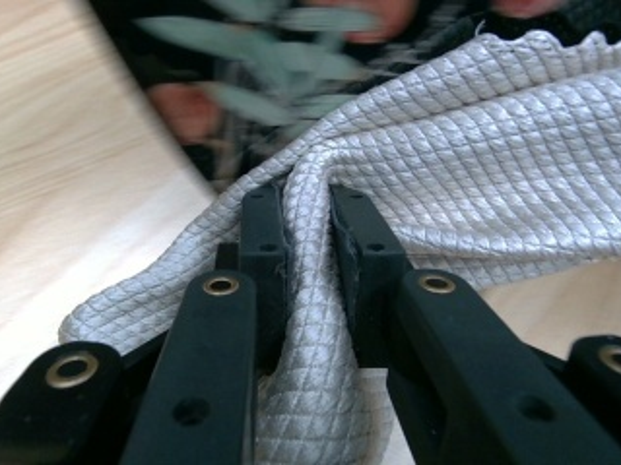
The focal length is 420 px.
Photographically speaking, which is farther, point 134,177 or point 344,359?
point 134,177

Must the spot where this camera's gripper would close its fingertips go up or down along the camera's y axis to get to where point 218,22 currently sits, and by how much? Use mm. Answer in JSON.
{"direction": "up", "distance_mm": 34}

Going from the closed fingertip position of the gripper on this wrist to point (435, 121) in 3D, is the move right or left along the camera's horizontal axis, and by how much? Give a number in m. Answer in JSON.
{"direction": "right", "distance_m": 0.034}

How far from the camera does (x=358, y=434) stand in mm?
79

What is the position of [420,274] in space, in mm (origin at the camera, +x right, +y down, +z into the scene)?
(20, 8, 78)

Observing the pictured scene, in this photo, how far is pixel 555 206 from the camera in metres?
0.11

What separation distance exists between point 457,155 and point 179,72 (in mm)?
65

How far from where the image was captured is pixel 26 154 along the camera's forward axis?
12.8 cm

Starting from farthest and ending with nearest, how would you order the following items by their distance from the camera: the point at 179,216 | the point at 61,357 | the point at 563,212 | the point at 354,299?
the point at 179,216 > the point at 563,212 > the point at 354,299 > the point at 61,357

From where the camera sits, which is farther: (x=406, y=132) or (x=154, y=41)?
(x=406, y=132)

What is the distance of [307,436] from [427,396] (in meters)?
0.02

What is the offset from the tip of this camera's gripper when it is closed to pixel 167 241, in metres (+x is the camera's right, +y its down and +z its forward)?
(-0.037, 0.007, 0.014)

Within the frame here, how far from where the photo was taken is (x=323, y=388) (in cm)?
7.9

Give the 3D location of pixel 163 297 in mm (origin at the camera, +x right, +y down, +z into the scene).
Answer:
(-35, 15, 97)

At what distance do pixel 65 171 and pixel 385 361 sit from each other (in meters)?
0.11

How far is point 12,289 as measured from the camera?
10.4 centimetres

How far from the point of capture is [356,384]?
0.08 meters

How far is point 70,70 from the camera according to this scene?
15.3cm

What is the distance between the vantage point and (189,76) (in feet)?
0.27

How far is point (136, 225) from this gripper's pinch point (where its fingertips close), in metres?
0.05

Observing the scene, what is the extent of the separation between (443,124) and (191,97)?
5.8 cm

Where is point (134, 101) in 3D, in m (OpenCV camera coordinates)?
(-0.065, -0.049, 0.151)

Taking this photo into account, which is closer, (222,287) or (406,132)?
(222,287)

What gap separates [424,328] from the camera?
6.6cm

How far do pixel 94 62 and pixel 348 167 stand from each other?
12.0cm

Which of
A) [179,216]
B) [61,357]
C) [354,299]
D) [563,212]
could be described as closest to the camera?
[61,357]
